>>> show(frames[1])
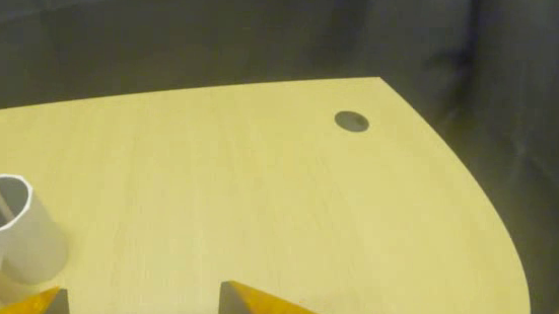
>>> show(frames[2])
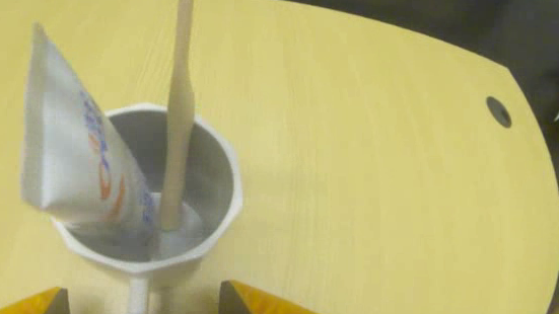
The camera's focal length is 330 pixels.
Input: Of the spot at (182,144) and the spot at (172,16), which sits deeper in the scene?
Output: the spot at (172,16)
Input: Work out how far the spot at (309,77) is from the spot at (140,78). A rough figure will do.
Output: 0.17 metres
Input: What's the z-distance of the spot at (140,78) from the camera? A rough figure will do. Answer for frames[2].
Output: 0.27 metres
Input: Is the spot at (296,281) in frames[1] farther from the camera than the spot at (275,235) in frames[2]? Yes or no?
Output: yes
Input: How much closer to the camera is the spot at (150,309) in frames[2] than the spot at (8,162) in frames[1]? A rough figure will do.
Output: 0.18 metres
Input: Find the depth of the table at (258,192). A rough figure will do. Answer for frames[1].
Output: 0.37 metres
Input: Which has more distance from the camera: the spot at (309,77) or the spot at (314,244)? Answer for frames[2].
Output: the spot at (309,77)
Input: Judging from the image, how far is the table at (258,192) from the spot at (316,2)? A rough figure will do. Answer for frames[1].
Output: 0.41 metres
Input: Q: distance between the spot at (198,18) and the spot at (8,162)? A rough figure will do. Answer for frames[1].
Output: 0.43 metres
